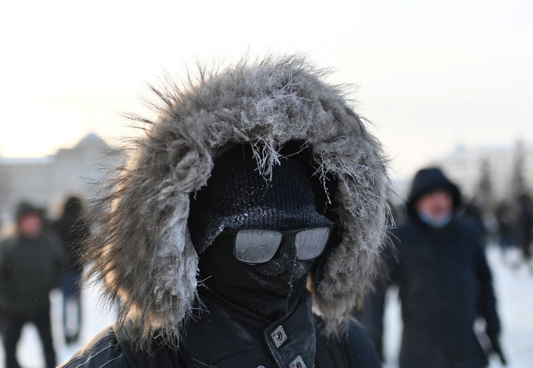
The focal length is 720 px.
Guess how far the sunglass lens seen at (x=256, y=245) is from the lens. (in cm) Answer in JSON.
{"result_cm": 107.0}

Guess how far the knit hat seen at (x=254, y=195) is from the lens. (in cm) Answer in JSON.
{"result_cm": 109.0}

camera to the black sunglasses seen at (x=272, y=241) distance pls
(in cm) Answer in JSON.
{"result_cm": 107.5}

